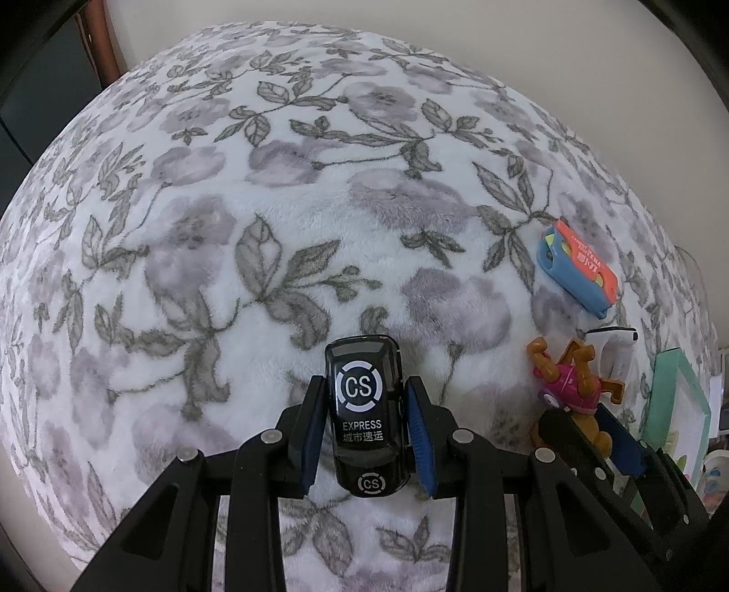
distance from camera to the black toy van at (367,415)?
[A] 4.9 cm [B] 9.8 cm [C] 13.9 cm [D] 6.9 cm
[B]
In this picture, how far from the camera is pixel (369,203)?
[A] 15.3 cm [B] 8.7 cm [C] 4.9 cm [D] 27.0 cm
[A]
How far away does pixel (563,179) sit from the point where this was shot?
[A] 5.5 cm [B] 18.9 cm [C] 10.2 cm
[B]
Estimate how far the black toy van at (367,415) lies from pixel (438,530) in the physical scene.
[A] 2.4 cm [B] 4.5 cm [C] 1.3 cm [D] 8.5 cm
[D]
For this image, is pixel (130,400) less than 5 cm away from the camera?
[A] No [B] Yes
[A]
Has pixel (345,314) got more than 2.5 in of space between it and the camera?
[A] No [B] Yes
[B]
